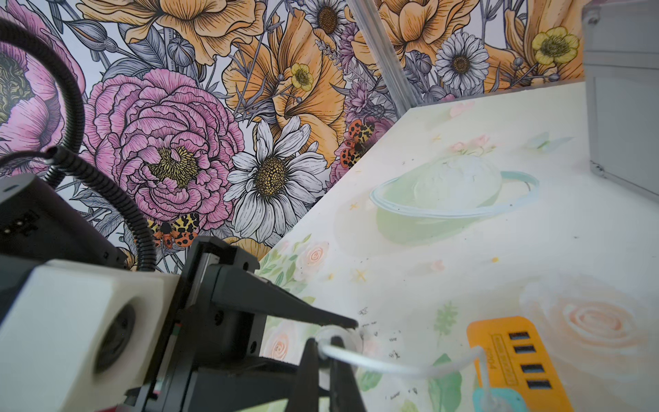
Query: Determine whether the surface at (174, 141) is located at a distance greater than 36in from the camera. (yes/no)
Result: no
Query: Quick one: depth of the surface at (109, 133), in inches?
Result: 18.4in
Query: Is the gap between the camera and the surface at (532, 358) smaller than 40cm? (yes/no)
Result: yes
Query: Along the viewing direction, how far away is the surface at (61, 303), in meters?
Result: 0.060m
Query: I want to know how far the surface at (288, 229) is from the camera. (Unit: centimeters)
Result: 69.1cm
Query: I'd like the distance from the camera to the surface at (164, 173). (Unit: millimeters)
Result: 525mm
